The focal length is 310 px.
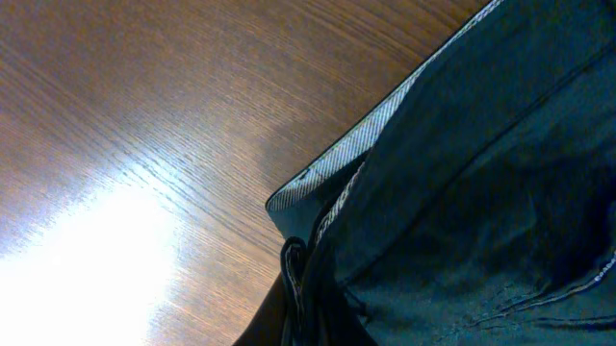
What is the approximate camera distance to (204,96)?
8.29 inches

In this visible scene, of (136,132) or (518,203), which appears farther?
(136,132)

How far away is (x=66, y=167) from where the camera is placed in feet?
0.837

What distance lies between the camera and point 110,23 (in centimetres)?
20.4

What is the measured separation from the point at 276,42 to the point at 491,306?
0.748 feet

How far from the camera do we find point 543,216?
19.2 cm

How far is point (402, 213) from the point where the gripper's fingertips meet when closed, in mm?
130

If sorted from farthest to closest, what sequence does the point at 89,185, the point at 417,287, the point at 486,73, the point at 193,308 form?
the point at 193,308, the point at 89,185, the point at 417,287, the point at 486,73

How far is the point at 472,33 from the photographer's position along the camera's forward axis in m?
0.168

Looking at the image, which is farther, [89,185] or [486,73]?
[89,185]

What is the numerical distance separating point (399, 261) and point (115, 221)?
0.770 feet

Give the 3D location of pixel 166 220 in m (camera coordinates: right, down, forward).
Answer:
(-0.117, 0.038, 0.255)

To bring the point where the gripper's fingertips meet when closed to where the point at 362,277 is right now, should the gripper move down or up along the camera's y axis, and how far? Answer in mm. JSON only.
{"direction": "down", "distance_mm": 40}

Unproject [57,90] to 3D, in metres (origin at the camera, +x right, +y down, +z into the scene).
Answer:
(-0.188, -0.062, 0.230)

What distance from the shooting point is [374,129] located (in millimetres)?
193

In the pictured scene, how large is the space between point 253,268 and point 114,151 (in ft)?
0.469

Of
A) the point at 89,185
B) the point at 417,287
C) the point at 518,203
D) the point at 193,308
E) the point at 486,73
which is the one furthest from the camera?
the point at 193,308

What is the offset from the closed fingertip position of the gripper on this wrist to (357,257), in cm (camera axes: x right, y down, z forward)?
(3.5, 2.5, 12.6)

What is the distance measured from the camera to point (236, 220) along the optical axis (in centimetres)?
24.2

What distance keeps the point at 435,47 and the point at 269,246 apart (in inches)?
6.99

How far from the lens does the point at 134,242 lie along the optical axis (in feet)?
0.887

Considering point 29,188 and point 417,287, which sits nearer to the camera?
point 417,287

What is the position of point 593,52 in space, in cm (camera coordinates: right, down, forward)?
(14.8, -6.3, 16.1)

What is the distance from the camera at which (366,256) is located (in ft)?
0.723

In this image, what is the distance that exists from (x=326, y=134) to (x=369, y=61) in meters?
0.051

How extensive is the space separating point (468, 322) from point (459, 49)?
7.40 inches

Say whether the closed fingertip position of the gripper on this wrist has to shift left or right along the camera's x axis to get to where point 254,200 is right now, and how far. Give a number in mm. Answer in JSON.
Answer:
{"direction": "left", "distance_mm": 40}
